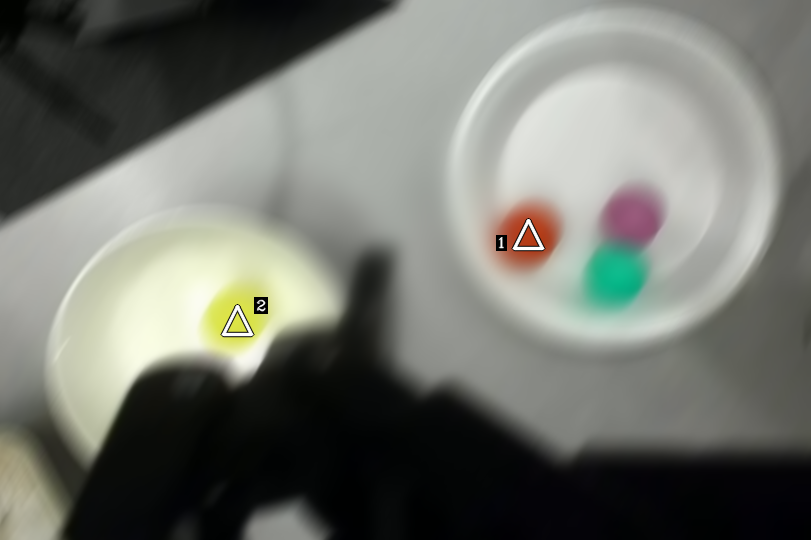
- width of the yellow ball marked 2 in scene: 4 centimetres
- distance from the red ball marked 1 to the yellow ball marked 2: 20 centimetres
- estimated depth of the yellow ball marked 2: 50 centimetres
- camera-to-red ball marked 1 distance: 51 centimetres
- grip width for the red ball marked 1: 4 centimetres
